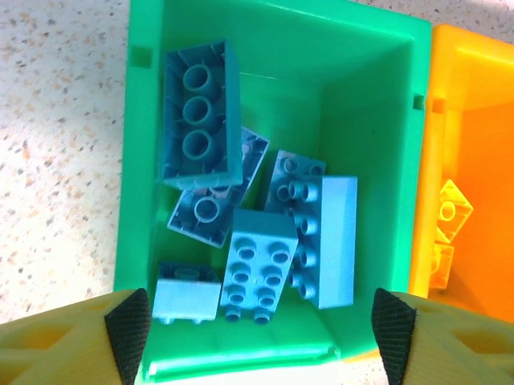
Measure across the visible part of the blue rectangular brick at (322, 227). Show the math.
Real size ~ 6.3 cm
Edges: (322, 176), (322, 308)
Size in the image = 308 - 176 = 132 px
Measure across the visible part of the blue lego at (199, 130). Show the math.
Real size ~ 6.5 cm
Edges: (197, 46), (201, 187)
Size in the image = sqrt((201 - 197)**2 + (187 - 46)**2) = 141 px
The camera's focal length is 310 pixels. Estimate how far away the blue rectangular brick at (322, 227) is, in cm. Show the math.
Depth = focal length * real size / size in the image = 310 * 6.3 / 132 = 14.8 cm
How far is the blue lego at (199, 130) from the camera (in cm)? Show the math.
Depth = focal length * real size / size in the image = 310 * 6.5 / 141 = 14.3 cm
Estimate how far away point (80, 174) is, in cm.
16.7
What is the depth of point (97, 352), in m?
0.066
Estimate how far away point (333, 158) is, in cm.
18.3
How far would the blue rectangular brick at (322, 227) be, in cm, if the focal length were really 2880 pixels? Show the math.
Depth = focal length * real size / size in the image = 2880 * 6.3 / 132 = 137.5 cm
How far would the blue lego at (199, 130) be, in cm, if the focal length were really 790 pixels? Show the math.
Depth = focal length * real size / size in the image = 790 * 6.5 / 141 = 36.4 cm
